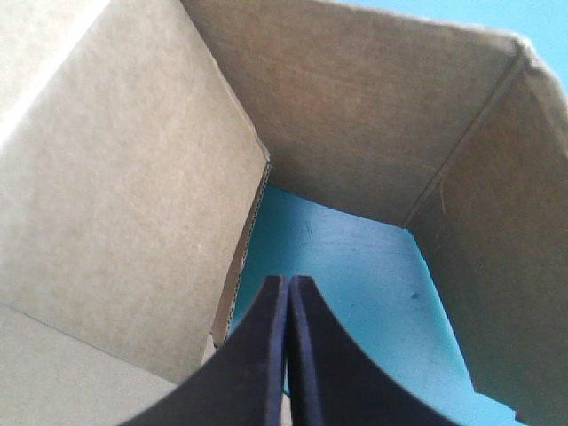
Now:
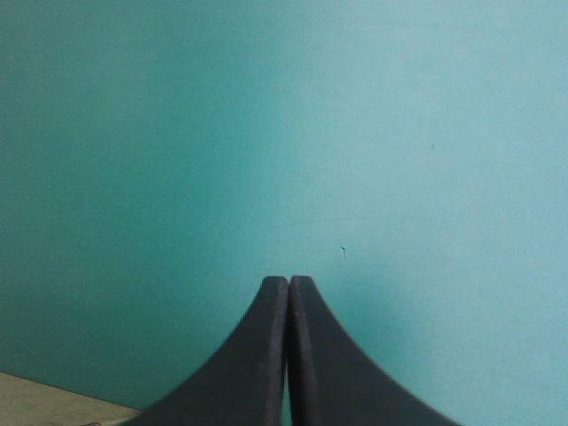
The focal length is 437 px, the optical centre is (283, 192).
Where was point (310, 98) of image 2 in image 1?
out of view
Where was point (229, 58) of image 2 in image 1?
out of view
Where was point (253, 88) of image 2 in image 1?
out of view
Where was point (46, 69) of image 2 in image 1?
out of view
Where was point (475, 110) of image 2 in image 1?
out of view
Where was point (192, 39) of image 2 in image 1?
out of view
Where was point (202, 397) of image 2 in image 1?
on the gripper
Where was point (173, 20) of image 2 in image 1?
out of view
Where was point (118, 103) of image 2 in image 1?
out of view
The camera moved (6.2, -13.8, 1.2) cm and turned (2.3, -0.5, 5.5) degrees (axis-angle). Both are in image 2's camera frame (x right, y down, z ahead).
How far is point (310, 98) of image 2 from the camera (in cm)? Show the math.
Same point in image 1: out of view, so can't triangulate
Depth ≈ 29.9 cm
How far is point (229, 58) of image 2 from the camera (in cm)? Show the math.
Same point in image 1: out of view, so can't triangulate
Depth ≈ 31.5 cm
